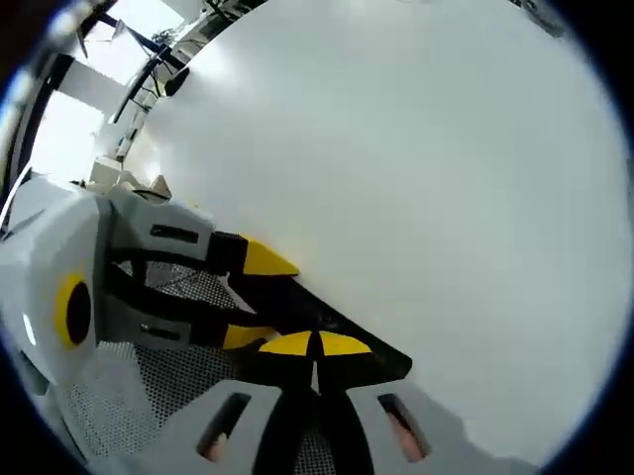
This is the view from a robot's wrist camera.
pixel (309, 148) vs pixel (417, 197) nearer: pixel (417, 197)
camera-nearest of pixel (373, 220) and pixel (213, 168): pixel (373, 220)
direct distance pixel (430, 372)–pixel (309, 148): 20.4 centimeters
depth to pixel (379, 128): 15.0 centimeters
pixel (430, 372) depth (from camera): 11.0 centimeters
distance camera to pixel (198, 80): 30.4 centimeters
